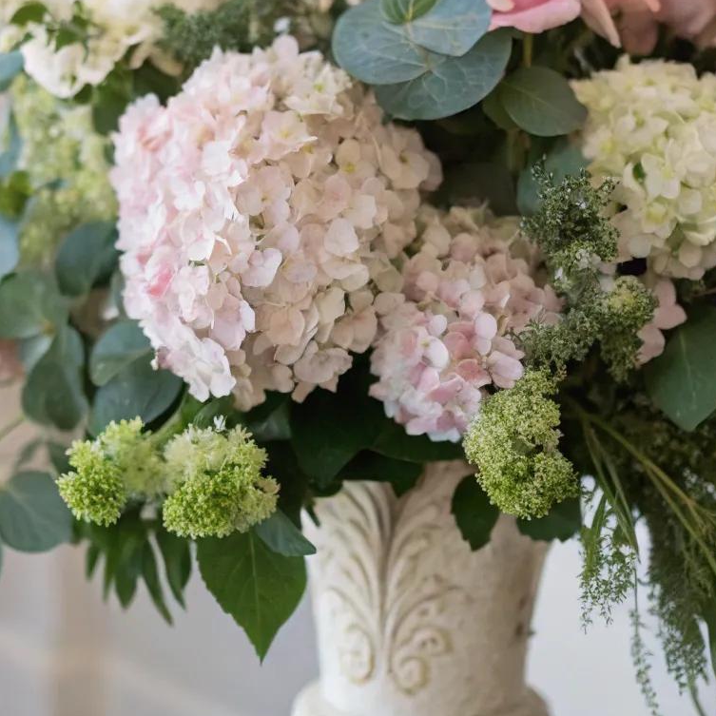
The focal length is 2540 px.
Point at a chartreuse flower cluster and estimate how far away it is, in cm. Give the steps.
Location: (171, 478)
Edges: (64, 474), (277, 487)
Size in pixels = √((277 - 64)² + (487 - 474)²) = 213 px
Physical size ≈ 9.8 cm
Depth = focal length · physical size / size in pixels = 2540 · 9.8 / 213 = 116.9 cm
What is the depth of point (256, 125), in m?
1.20
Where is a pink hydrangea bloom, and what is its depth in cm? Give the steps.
Location: (263, 221)
Edges: (240, 408), (296, 43)
Size in pixels = √((296 - 240)² + (408 - 43)²) = 369 px
Physical size ≈ 17.3 cm
Depth = focal length · physical size / size in pixels = 2540 · 17.3 / 369 = 119.1 cm
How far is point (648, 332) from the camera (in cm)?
120.8
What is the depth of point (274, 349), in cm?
119.3
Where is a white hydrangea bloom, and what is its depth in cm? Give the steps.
Location: (672, 161)
Edges: (626, 56), (713, 266)
Size in pixels = √((713 - 626)² + (266 - 56)²) = 227 px
Physical size ≈ 10.8 cm
Depth = focal length · physical size / size in pixels = 2540 · 10.8 / 227 = 120.8 cm
